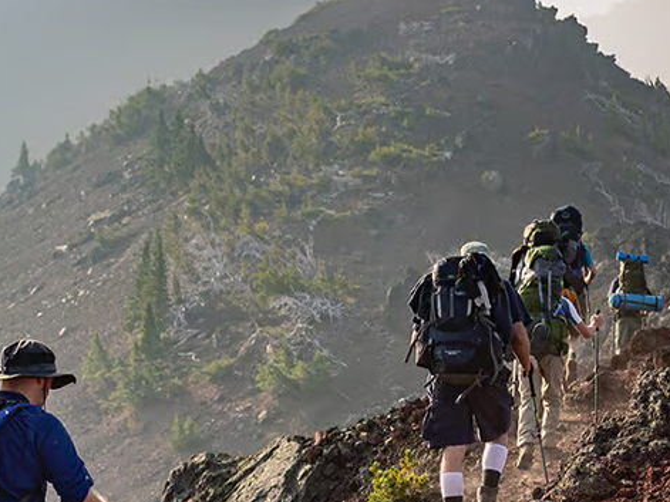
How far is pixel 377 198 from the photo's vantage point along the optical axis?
38.0m

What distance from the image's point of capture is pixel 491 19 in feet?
181

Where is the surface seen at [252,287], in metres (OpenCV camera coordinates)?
(-3.58, 1.61, 34.94)

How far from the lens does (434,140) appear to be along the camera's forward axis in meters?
42.4

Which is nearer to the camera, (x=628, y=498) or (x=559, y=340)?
(x=628, y=498)

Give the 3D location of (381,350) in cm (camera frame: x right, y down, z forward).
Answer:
(177, 378, 3064)

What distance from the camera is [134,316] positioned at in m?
36.3

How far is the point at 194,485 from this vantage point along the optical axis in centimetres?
890

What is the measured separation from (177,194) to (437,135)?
14812 mm

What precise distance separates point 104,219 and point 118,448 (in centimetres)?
1972

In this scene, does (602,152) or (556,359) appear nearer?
(556,359)

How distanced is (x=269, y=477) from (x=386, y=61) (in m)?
44.9

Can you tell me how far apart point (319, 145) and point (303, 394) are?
1695 cm

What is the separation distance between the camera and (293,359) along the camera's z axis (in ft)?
97.1

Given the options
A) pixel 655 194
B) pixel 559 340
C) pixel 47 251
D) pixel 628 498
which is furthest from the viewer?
pixel 47 251

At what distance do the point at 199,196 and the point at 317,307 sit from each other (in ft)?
44.7

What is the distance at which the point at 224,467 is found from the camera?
29.0 feet

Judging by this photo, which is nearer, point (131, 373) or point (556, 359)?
point (556, 359)

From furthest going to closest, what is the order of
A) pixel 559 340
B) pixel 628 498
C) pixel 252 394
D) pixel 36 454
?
pixel 252 394
pixel 559 340
pixel 628 498
pixel 36 454

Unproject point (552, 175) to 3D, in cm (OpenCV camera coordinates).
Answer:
(1028, -355, 3869)

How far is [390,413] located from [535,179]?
31.9 meters

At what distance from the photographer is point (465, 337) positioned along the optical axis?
4695 mm

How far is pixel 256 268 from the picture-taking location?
35.9 meters
